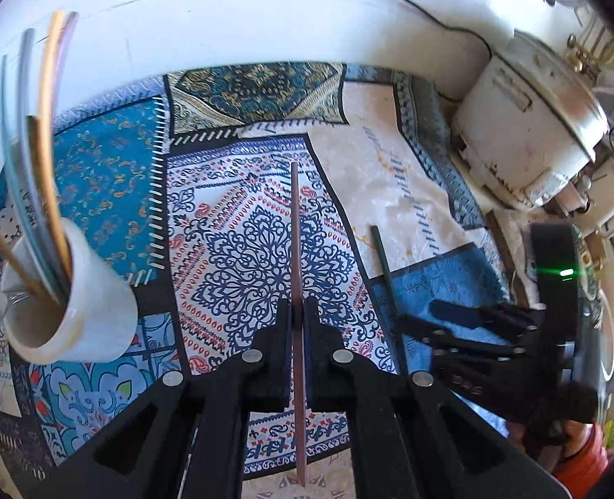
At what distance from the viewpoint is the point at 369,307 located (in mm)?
221

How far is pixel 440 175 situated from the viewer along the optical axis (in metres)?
0.330

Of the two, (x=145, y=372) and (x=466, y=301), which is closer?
(x=145, y=372)

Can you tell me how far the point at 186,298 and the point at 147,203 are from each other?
0.105 m

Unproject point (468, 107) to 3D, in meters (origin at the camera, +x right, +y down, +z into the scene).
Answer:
(0.275, -0.236, 0.319)

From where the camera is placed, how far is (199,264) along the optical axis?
0.204m

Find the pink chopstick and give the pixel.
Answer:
[297,240]

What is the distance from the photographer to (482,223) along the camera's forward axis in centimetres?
31.1

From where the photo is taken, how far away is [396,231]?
263mm

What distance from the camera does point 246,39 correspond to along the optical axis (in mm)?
223

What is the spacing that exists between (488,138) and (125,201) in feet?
1.594

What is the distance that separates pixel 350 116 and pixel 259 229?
23.3 cm

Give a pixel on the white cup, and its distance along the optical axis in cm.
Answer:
(85, 307), 9.3 cm

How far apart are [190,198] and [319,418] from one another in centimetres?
22.8

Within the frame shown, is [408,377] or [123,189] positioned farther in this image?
[123,189]

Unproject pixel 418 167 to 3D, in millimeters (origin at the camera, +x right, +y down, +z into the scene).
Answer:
(158, -114, 323)

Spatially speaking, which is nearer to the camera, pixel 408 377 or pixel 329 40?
pixel 408 377

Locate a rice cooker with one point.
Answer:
[527, 132]

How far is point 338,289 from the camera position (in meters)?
0.221

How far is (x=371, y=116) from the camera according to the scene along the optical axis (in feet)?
1.130
